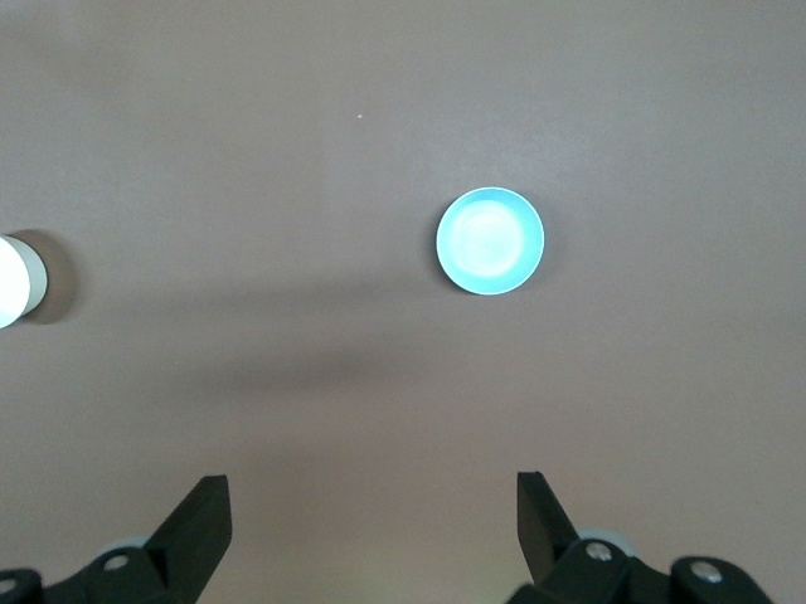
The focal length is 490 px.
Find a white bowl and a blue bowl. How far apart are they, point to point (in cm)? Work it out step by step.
White bowl: pixel (10, 281), depth ≈ 54.3 cm
Blue bowl: pixel (490, 240), depth ≈ 57.5 cm
Gap across the image ≈ 54.6 cm
Depth gap = 57.5 - 54.3 = 3.2 cm
Distance = √(gap across the image² + depth gap²) = √(54.6² + 3.2²) = 54.7 cm
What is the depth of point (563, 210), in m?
0.574
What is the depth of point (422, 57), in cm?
54.8
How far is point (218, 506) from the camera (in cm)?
14.1
